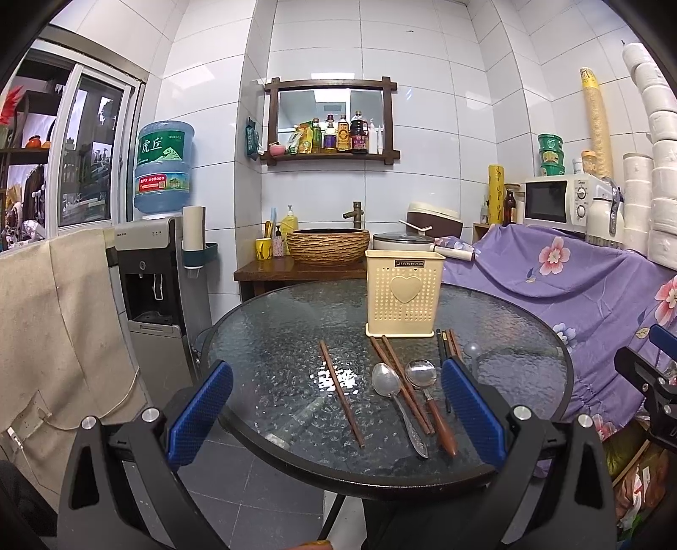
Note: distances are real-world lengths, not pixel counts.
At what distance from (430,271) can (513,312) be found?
1.147ft

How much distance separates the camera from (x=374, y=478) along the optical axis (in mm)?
190

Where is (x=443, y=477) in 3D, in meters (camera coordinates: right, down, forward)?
(0.100, 0.182, 0.180)

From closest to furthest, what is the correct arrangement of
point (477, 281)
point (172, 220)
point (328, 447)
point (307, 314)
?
point (328, 447)
point (307, 314)
point (172, 220)
point (477, 281)

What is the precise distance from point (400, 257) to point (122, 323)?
3.789 ft

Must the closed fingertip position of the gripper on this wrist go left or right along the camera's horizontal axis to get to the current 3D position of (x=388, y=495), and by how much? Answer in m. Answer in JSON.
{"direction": "right", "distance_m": 0.048}

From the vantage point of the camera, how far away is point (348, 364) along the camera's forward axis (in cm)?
40.1

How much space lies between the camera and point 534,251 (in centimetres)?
86.5

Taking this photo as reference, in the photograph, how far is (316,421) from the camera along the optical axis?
0.910 feet

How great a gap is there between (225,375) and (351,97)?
5.374ft

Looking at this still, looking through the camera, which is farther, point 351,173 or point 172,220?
point 351,173

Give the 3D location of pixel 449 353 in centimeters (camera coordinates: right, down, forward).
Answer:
(19.5, 11.8, 40.9)

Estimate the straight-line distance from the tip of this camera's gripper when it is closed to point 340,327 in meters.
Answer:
0.408

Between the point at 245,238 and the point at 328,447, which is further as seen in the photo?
the point at 245,238

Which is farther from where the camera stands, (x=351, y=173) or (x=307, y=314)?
(x=351, y=173)

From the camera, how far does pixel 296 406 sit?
30.1 cm

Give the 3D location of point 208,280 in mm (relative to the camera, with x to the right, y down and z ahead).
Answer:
(-611, -24, 1122)

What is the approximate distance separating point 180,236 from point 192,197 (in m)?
0.290

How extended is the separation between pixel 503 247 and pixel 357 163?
91.1 centimetres

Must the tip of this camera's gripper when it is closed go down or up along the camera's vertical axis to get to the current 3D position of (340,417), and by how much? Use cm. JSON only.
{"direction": "down", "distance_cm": 12.4}

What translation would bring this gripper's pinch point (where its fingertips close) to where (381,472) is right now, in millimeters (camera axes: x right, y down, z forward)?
(43, 147, 72)

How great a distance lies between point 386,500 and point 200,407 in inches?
8.36

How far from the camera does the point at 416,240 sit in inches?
40.69

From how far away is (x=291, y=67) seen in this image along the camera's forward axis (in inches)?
46.43

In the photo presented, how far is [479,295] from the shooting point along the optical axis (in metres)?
0.732

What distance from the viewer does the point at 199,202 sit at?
102.1cm

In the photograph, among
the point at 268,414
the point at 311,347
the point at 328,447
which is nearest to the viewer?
the point at 328,447
